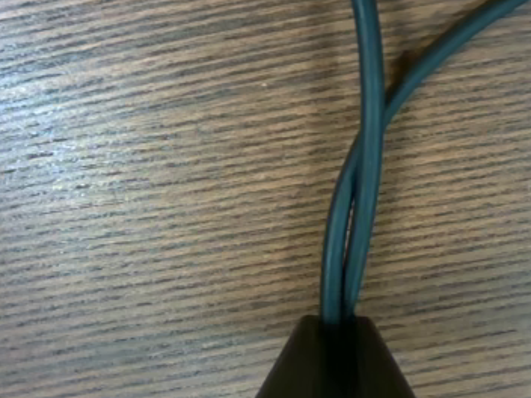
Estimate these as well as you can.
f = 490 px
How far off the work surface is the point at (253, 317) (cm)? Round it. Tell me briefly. Its height is 0 cm.
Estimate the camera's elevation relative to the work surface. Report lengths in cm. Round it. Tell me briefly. The camera is at 9 cm.
